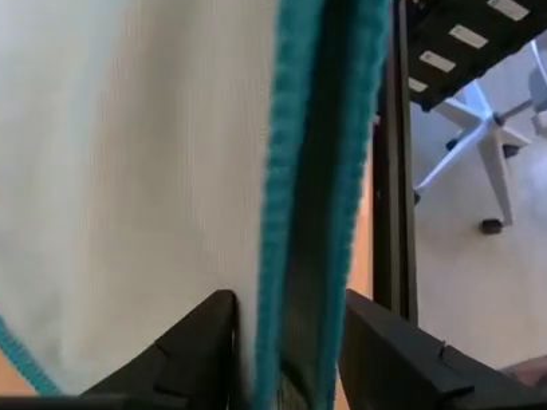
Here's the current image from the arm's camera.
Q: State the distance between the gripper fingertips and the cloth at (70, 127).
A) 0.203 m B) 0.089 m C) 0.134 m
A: C
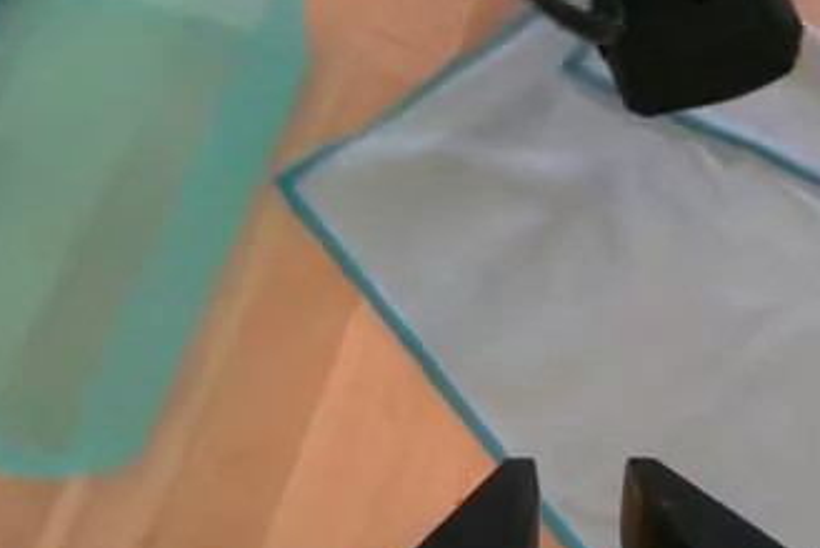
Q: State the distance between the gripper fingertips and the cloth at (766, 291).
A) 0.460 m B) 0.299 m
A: B
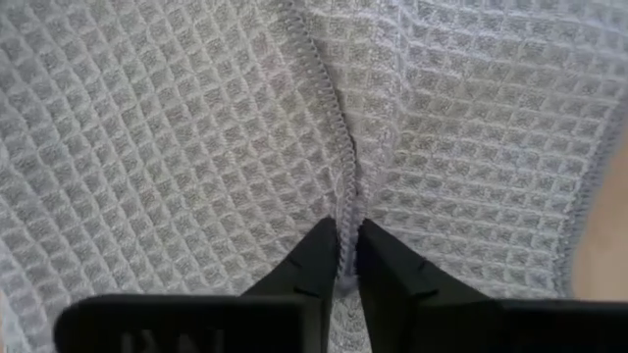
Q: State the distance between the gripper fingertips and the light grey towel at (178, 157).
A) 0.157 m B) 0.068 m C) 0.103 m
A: B
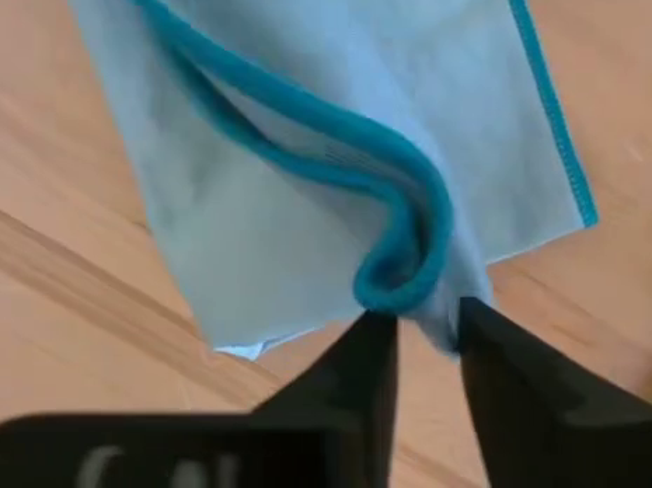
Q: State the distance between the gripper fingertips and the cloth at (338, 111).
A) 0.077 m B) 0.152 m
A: A
